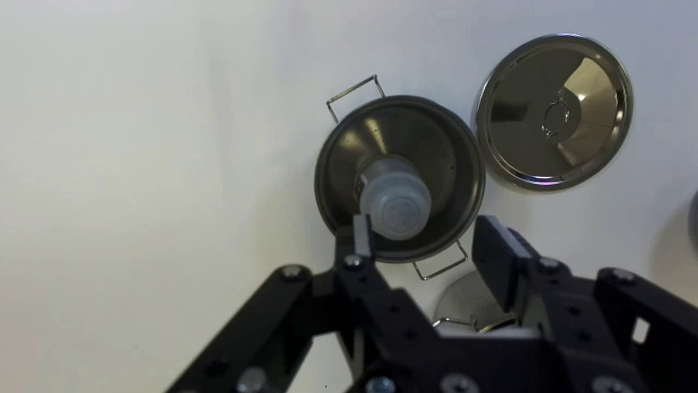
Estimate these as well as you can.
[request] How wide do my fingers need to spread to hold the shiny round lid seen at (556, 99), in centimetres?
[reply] around 9.7 centimetres
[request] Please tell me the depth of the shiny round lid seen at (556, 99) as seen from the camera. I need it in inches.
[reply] around 10.0 inches
